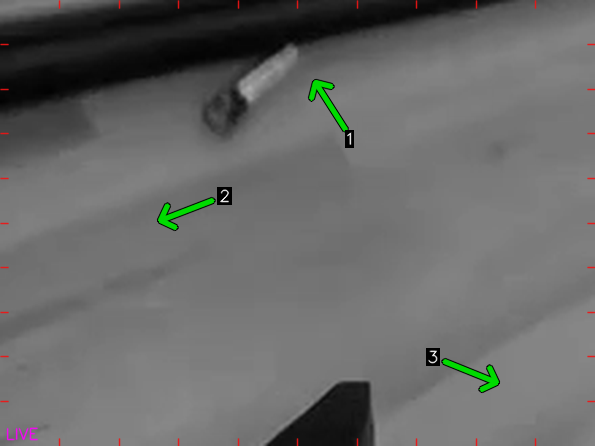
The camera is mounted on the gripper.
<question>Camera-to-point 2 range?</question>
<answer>27.3 centimetres.</answer>
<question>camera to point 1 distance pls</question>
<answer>32.2 centimetres.</answer>
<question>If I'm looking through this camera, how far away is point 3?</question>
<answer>28.1 centimetres.</answer>
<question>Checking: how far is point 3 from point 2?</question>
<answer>11.9 centimetres.</answer>
